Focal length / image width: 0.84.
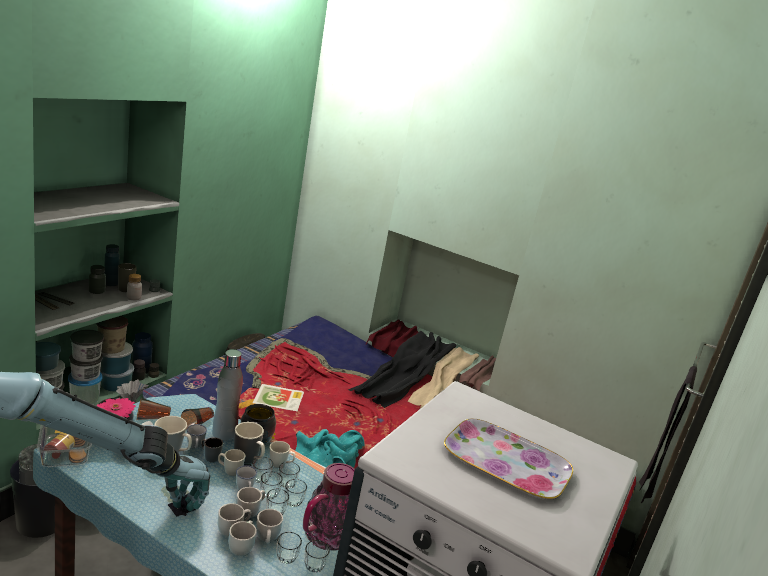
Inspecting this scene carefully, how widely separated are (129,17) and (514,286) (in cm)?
188.5

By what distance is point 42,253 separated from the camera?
94.23 inches

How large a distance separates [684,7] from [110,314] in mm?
2264

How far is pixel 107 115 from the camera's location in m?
2.431

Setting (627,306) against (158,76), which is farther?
(627,306)

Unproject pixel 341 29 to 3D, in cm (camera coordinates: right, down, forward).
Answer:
(-18.5, -112.7, 281.9)

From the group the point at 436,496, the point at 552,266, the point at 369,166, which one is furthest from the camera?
the point at 369,166

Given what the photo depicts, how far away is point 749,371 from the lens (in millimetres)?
1228

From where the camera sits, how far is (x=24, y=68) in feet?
5.952

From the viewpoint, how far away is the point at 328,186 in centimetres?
303.8

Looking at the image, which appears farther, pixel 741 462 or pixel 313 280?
pixel 313 280

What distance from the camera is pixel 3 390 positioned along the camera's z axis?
3.845 feet

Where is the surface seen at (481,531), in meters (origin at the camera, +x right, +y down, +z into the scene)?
(0.175, 0.438, 1.162)

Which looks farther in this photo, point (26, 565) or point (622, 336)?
point (622, 336)

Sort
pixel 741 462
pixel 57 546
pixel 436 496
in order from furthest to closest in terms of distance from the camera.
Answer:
pixel 57 546 > pixel 436 496 > pixel 741 462

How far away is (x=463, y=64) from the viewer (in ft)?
8.447

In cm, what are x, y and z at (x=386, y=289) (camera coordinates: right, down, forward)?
(1.2, 0.7, 311.6)

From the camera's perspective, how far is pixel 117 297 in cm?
248.6

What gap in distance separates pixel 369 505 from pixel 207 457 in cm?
68.2

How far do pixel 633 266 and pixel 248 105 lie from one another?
1.635m

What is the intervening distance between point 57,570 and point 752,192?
247.5 cm

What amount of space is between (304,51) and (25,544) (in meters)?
2.172

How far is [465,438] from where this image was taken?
1.402 m
